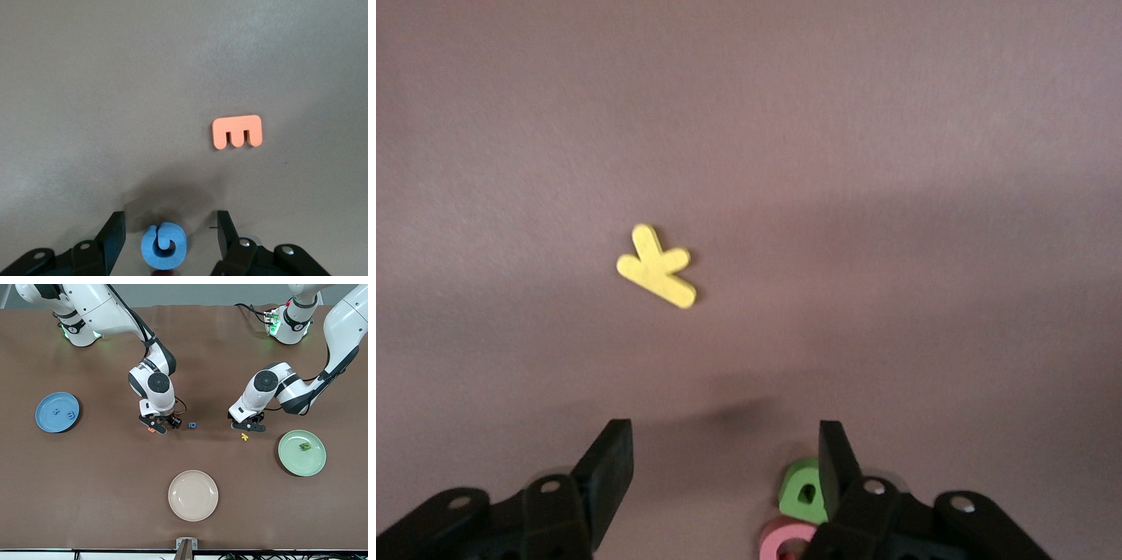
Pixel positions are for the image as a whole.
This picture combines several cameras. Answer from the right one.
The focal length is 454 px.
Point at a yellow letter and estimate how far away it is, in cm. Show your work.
Location: (657, 266)
Edges: (649, 290), (672, 249)
Size in the image = √((672 - 649)² + (290 - 249)²) = 47 px
Actual size ≈ 1.9 cm
Depth = focal length · actual size / size in the image = 454 · 1.9 / 47 = 18.4 cm
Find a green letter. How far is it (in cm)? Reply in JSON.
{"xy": [804, 491], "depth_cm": 19.9}
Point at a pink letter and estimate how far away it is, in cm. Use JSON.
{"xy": [781, 539], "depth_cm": 19.8}
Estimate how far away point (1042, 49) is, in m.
0.17
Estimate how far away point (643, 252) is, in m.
0.18
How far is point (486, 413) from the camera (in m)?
0.20
